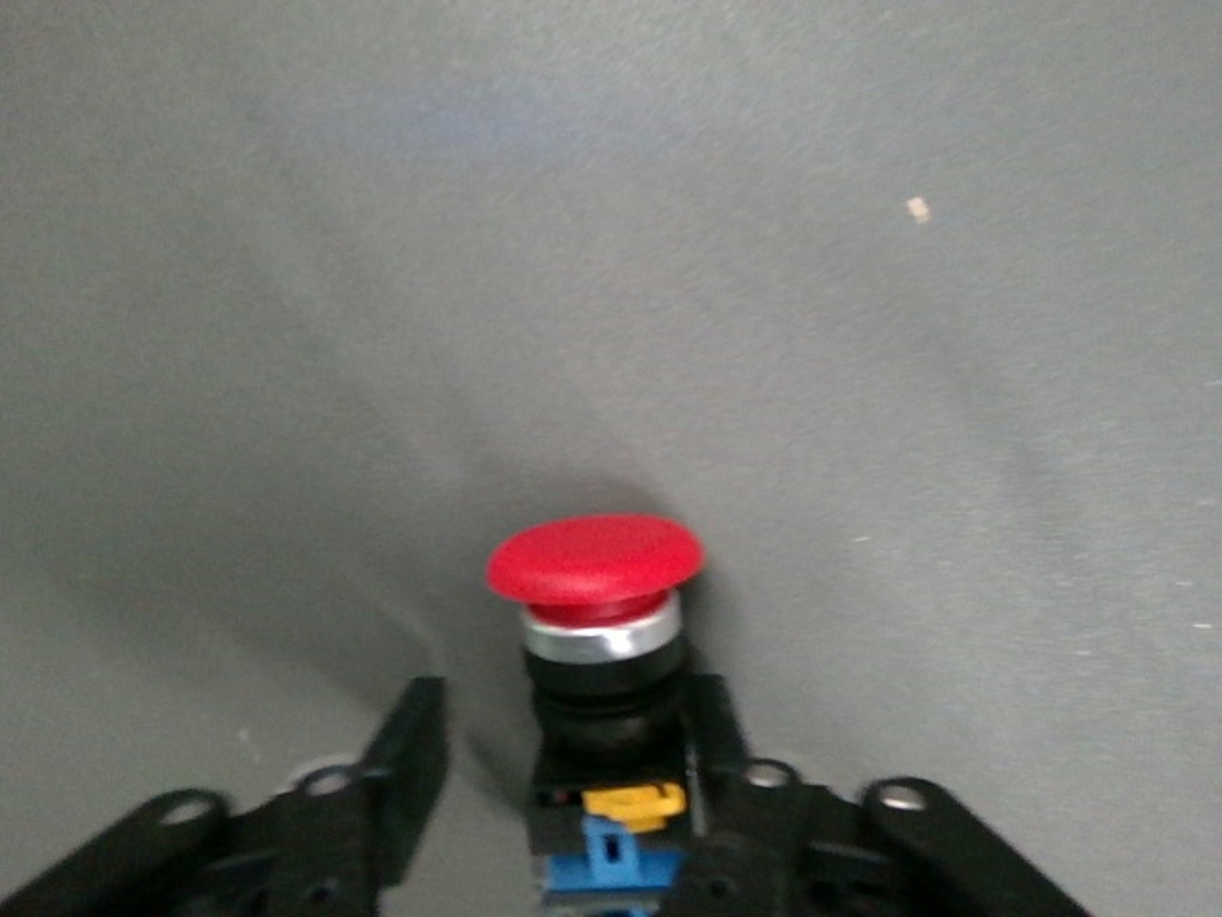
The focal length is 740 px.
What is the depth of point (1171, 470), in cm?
14.6
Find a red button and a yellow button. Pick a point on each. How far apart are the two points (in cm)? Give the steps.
Red button: at (587, 572), depth ≈ 12.4 cm
Yellow button: at (642, 810), depth ≈ 12.3 cm
Difference across the image ≈ 4.1 cm
Depth difference = 12.4 − 12.3 = 0.1 cm
Distance = √(difference across the image² + depth difference²) = √(4.1² + 0.1²) = 4.1 cm
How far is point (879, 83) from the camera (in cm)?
13.5
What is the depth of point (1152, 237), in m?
0.138
